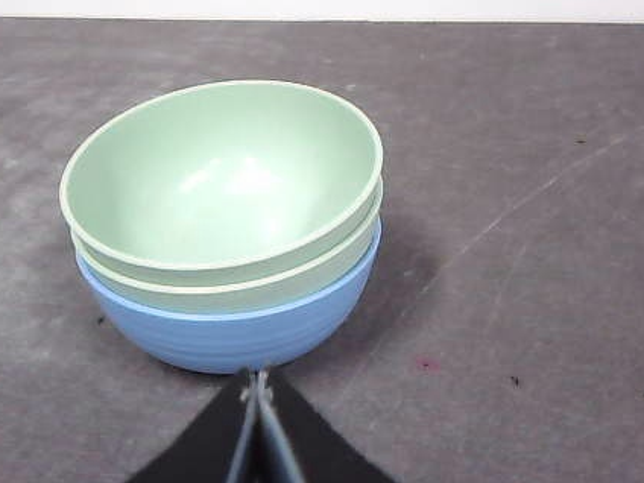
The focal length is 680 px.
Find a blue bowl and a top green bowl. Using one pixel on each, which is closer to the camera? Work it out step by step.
Blue bowl: pixel (268, 337), depth ≈ 26.4 cm
Top green bowl: pixel (217, 183), depth ≈ 35.4 cm
Comparison: 26.4 < 35.4
Answer: blue bowl
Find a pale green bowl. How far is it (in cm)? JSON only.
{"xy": [284, 286], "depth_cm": 25.0}
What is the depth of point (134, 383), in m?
0.30
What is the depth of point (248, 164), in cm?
35.2
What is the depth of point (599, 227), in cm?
38.5
